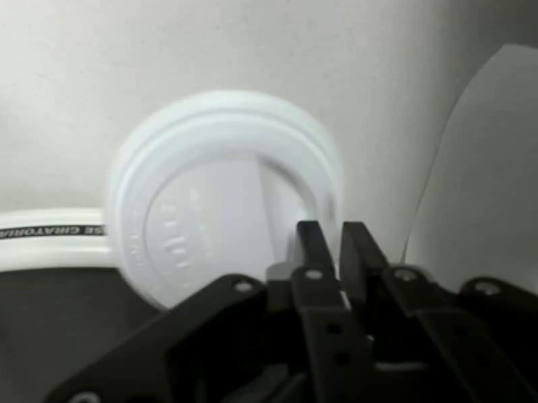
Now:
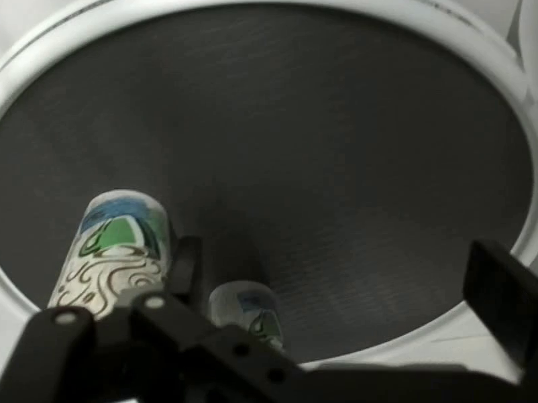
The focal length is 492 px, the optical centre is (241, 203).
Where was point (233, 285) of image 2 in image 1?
out of view
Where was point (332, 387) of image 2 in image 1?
on the gripper
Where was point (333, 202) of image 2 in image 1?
out of view
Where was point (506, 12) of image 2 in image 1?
hidden
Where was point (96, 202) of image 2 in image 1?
out of view
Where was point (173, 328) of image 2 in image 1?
on the gripper
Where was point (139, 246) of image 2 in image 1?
out of view
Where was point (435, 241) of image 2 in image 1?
out of view
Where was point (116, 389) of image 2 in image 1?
on the gripper
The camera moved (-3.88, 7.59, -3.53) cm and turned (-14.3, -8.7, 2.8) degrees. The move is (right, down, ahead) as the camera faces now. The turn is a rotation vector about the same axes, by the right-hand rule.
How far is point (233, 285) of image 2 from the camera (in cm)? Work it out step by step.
In image 1: out of view, so can't triangulate
Estimated depth ≈ 43.0 cm
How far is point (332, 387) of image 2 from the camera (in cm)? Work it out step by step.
In image 1: it moves with the camera, so can't triangulate
Estimated depth ≈ 8.2 cm
